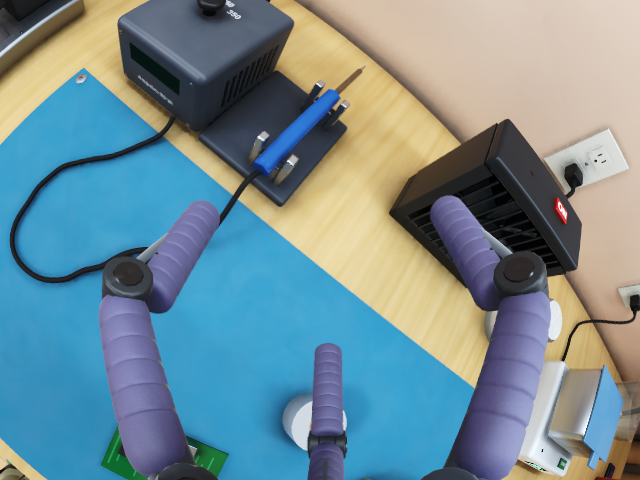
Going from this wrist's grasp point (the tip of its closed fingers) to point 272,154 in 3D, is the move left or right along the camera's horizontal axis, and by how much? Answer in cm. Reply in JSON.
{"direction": "left", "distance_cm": 4.1}

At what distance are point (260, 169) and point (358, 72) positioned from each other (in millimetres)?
172

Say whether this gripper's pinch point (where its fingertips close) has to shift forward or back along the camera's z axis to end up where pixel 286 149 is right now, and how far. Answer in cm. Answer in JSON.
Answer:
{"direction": "forward", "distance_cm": 13.8}

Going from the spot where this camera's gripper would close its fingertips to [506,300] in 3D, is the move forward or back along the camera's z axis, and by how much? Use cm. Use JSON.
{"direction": "back", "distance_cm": 6.3}

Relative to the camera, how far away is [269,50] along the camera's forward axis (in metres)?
0.274

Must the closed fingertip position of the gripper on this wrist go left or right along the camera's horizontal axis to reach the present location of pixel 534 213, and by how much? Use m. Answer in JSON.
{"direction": "right", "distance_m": 0.180}

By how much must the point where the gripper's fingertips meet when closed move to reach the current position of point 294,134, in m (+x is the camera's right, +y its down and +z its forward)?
(-0.024, -0.105, 0.143)

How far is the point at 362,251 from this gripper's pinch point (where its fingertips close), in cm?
21.6

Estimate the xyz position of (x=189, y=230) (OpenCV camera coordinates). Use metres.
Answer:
(-0.042, -0.003, 0.098)

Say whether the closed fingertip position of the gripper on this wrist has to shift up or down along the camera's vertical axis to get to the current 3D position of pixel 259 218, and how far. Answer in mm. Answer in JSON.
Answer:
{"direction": "up", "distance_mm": 34}

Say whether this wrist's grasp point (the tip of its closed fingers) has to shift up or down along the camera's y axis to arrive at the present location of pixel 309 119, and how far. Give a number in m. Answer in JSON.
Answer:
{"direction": "up", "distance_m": 0.123}

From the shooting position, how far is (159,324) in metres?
0.248

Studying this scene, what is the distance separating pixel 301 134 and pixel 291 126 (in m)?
0.011

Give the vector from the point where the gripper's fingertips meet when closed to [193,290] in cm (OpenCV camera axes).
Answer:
(-11.2, 3.0, 13.7)

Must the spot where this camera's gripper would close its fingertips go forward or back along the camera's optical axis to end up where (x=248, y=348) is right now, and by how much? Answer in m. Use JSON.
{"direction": "forward", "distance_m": 0.144}

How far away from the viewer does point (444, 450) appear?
0.326 metres

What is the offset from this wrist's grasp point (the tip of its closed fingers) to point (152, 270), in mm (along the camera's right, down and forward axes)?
(-47, -5, -51)

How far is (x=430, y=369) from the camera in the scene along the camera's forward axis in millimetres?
341

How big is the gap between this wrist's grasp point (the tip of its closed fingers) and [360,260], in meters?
0.212
